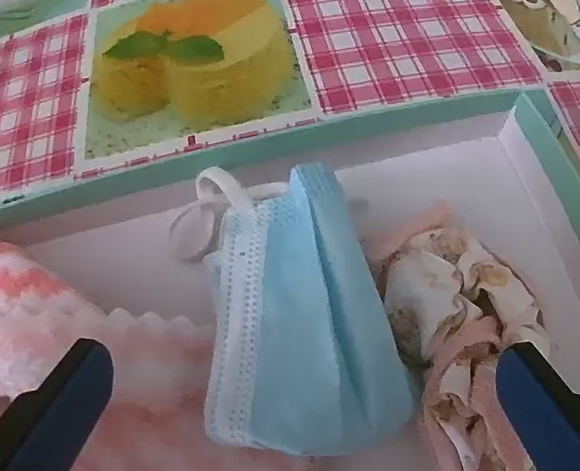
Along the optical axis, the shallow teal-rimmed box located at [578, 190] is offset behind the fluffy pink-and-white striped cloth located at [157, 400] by 22 mm.
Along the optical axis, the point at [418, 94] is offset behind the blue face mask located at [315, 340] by 78 mm.
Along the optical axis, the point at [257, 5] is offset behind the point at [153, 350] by 99 mm.
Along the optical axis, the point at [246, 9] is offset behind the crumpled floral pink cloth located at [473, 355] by 102 mm.
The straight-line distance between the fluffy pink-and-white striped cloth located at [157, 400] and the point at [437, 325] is 88 mm.
